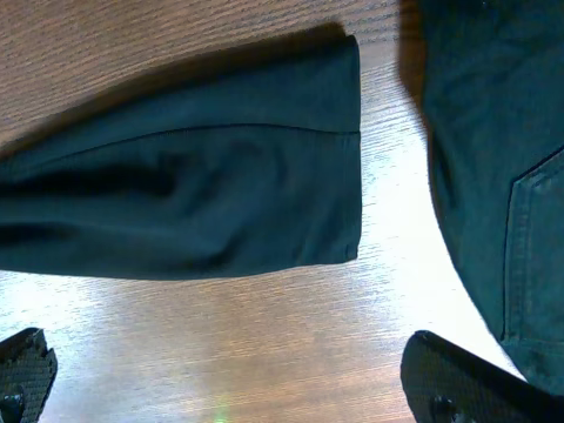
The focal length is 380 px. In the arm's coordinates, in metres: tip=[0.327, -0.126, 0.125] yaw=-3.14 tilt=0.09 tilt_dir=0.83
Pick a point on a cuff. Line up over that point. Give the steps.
Cuff: at (242, 201)
Going straight down, the gripper lands at: (242, 162)
Gap right in the image ≈ 0.001 m
Gap up in the image ≈ -0.023 m
Image right, in the arm's axes = (cos(yaw), sin(yaw)) = (cos(-3.14), sin(-3.14)) = (-1.000, -0.002)
Image up, in the arm's axes = (-sin(yaw), cos(yaw)) = (0.002, -1.000)
Move = gap right × image right + gap up × image up = 0.001 × (-1.000, -0.002) + (-0.023) × (0.002, -1.000) = (-0.001, 0.023) m
New position = tip + move = (0.327, -0.126) + (-0.001, 0.023) = (0.326, -0.103) m
Distance to move = √((-0.001)² + 0.023²) = 0.023 m
Already lined up (within 0.02 m)? 0.023 ≥ 0.02, so no
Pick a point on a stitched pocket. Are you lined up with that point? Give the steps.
Stitched pocket: at (559, 259)
Going straight down, the gripper lands at: (242, 162)
Gap right in the image ≈ 0.178 m
Gap up in the image ≈ -0.047 m
Image right, in the arm's axes = (cos(yaw), sin(yaw)) = (cos(-3.14), sin(-3.14)) = (-1.000, -0.002)
Image up, in the arm's axes = (-sin(yaw), cos(yaw)) = (0.002, -1.000)
Move = gap right × image right + gap up × image up = 0.178 × (-1.000, -0.002) + (-0.047) × (0.002, -1.000) = (-0.178, 0.047) m
New position = tip + move = (0.327, -0.126) + (-0.178, 0.047) = (0.149, -0.079) m
Distance to move = √((-0.178)² + 0.047²) = 0.184 m
Lined up (within 0.02 m)? 0.184 ≥ 0.02, so no
